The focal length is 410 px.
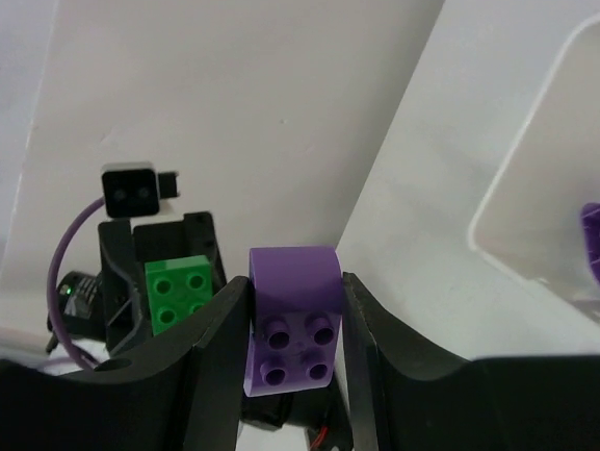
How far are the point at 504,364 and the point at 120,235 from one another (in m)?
0.30

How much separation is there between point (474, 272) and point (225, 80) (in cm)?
51.5

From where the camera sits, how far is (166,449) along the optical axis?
0.211 ft

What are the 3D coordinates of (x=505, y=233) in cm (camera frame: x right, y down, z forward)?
(13.0, 0.5, 25.5)

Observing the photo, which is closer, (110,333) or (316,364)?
(316,364)

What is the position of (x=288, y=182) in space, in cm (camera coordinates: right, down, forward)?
(-2.1, -7.9, 77.1)

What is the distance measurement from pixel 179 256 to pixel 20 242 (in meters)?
0.57

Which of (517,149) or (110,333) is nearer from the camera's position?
(517,149)

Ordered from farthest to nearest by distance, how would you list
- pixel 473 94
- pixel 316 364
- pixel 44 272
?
pixel 44 272 > pixel 473 94 > pixel 316 364

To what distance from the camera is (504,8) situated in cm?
46.9

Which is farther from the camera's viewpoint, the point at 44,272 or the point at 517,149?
the point at 44,272

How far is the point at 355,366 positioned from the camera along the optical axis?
9.8 cm

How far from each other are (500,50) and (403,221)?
227mm

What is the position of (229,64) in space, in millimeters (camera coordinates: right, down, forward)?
(-117, -268, 686)

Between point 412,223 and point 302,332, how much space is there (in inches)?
15.83

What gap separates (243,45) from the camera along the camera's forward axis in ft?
2.23

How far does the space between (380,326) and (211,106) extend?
2.205 ft

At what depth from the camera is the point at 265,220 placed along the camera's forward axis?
0.79 meters

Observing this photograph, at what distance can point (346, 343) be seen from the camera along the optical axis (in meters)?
0.12

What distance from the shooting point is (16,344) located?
0.76 m

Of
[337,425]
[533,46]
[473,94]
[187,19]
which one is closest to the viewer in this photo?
[533,46]

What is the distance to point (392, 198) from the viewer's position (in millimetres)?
596

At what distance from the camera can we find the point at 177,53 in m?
0.67
